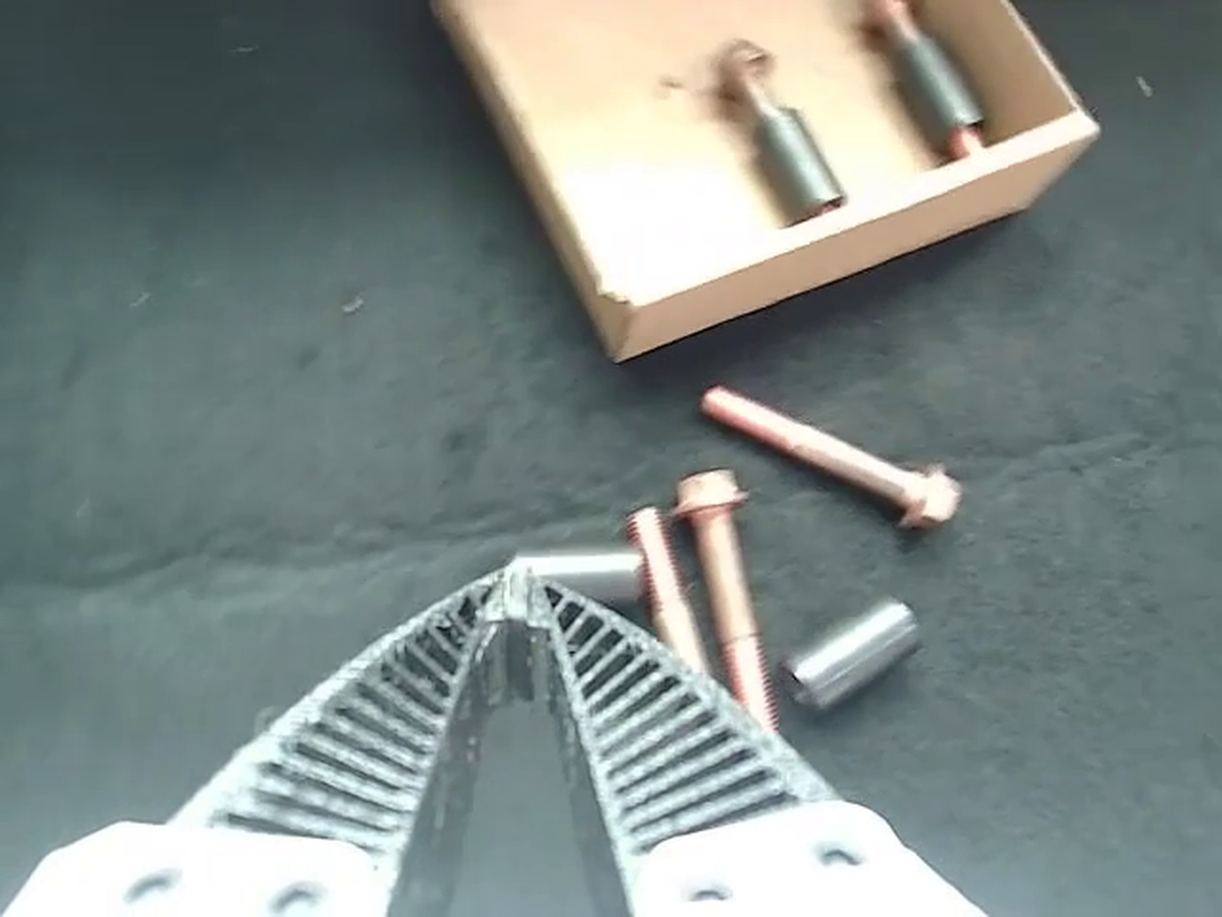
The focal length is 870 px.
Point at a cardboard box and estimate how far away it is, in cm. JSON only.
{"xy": [673, 237], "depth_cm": 25.7}
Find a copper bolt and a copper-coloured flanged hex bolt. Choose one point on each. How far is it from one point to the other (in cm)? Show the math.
Copper bolt: at (646, 530), depth ≈ 23.1 cm
Copper-coloured flanged hex bolt: at (927, 495), depth ≈ 23.3 cm
Offset across the image ≈ 7.6 cm
Depth offset = 23.3 - 23.1 = 0.2 cm
Straight-line distance = sqrt(offset across the image^2 + depth offset^2) = sqrt(7.6^2 + 0.2^2) = 7.6 cm
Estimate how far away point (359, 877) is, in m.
0.07
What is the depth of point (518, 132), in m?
0.24
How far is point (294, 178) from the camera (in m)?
0.26
